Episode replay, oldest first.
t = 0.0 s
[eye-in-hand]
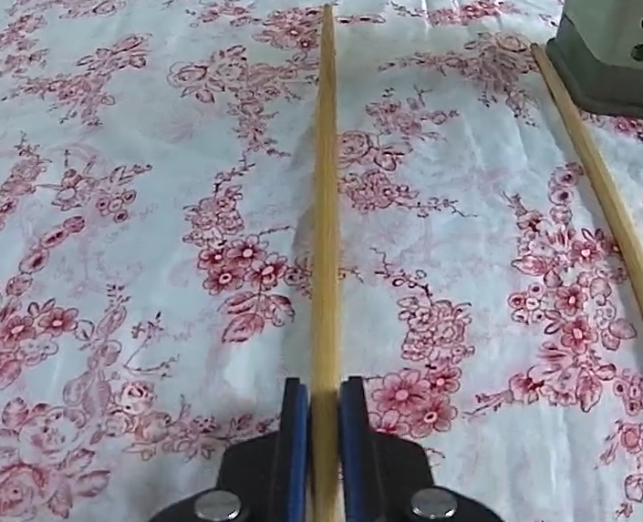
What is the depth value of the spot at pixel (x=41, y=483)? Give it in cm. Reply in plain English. The depth is 11.0 centimetres.
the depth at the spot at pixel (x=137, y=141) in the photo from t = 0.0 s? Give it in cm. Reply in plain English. I'd estimate 18.3 centimetres.
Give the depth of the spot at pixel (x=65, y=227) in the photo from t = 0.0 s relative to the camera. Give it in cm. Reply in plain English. About 15.8 centimetres.
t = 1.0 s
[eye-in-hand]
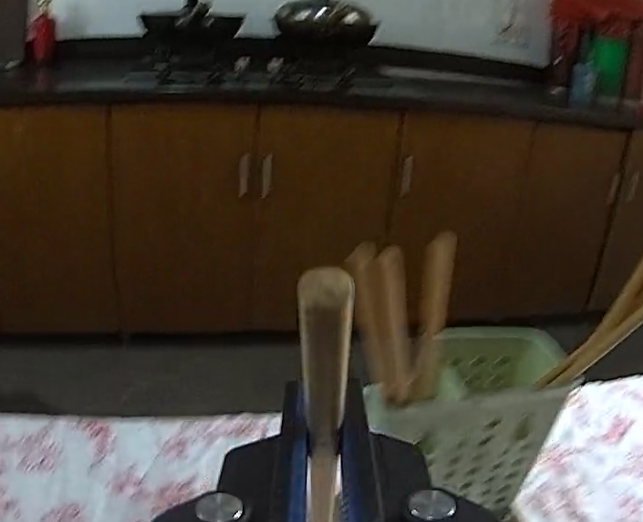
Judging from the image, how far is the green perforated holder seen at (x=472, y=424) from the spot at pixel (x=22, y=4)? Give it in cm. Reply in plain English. It's about 181.2 centimetres.
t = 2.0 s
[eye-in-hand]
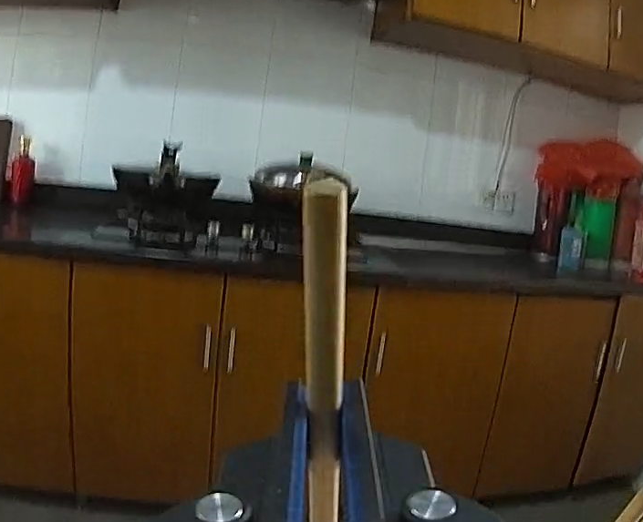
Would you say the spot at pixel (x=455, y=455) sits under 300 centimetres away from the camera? yes
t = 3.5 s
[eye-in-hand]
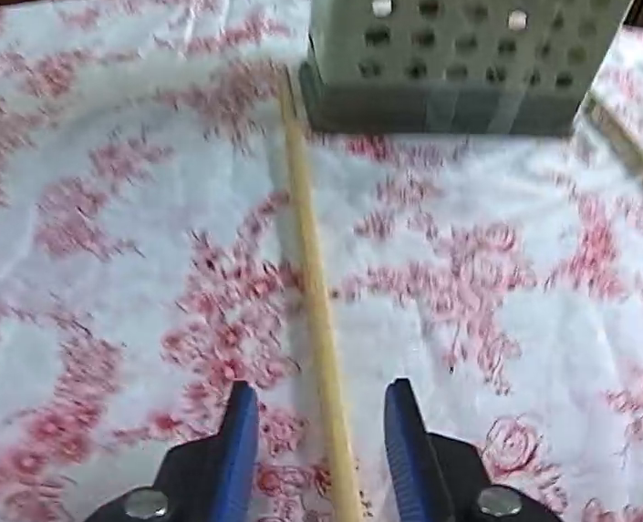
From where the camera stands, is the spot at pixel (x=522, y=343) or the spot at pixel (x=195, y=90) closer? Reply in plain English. the spot at pixel (x=522, y=343)
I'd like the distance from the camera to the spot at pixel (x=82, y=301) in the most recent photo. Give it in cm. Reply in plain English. Around 15.5 centimetres.
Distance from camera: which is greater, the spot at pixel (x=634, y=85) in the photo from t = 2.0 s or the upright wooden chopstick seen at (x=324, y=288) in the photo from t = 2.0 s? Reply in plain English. The spot at pixel (x=634, y=85) in the photo from t = 2.0 s, I'd say.
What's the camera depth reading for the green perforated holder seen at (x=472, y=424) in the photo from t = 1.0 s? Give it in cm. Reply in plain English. Somewhere near 29.5 centimetres.
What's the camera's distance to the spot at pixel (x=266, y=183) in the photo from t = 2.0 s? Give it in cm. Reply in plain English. The spot at pixel (x=266, y=183) in the photo from t = 2.0 s sits about 146.8 centimetres away.
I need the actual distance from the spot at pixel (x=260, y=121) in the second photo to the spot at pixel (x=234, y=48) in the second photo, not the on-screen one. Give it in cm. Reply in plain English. My estimate is 38.7 centimetres.
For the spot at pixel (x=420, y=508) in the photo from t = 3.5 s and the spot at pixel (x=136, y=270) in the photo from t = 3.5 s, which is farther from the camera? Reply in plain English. It's the spot at pixel (x=136, y=270) in the photo from t = 3.5 s.
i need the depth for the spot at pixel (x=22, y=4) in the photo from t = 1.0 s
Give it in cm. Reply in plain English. 146.8 centimetres or so.
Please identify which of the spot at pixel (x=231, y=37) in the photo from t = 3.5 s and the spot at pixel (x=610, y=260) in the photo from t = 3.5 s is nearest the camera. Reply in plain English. I'd say the spot at pixel (x=610, y=260) in the photo from t = 3.5 s.
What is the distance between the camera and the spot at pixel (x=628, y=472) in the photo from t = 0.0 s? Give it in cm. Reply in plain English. Its depth is about 11.2 centimetres.
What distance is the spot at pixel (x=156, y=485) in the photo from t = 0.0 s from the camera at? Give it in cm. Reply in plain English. 11.2 centimetres, roughly.
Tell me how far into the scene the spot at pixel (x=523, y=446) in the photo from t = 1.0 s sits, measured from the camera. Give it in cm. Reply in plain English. About 32.0 centimetres from the camera.
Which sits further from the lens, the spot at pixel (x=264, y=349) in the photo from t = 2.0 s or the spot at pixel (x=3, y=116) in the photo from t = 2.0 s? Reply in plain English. The farther one is the spot at pixel (x=3, y=116) in the photo from t = 2.0 s.
